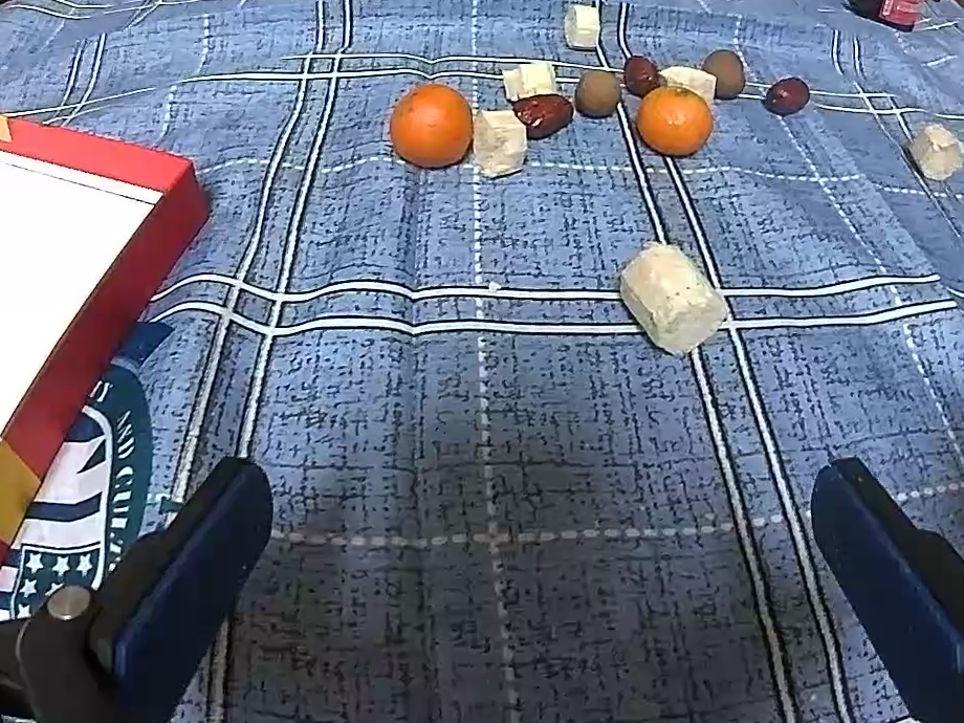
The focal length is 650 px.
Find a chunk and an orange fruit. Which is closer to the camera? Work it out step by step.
Chunk: at (669, 297), depth ≈ 18.9 cm
Orange fruit: at (675, 122), depth ≈ 26.3 cm
Depths: 18.9 < 26.3
Closer to the camera: chunk
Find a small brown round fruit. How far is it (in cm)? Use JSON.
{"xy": [599, 88], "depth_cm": 27.8}
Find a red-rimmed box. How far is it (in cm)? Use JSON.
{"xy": [46, 165], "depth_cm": 22.1}
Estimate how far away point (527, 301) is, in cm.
21.2
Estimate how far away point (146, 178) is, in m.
0.217
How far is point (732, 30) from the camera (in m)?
0.354
